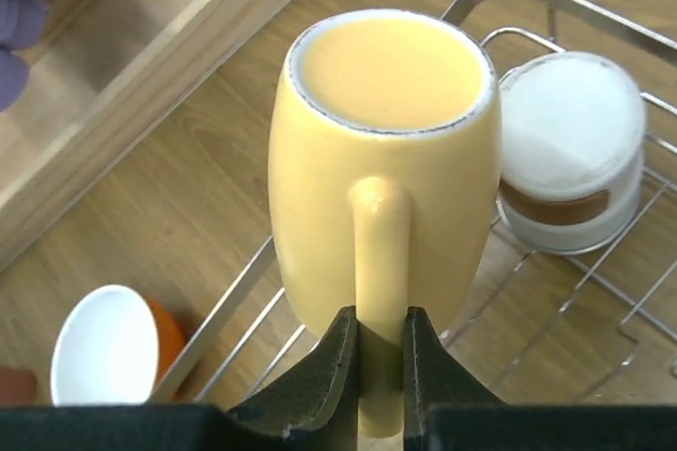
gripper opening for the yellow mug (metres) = 0.07
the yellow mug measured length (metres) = 0.12
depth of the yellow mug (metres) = 0.12
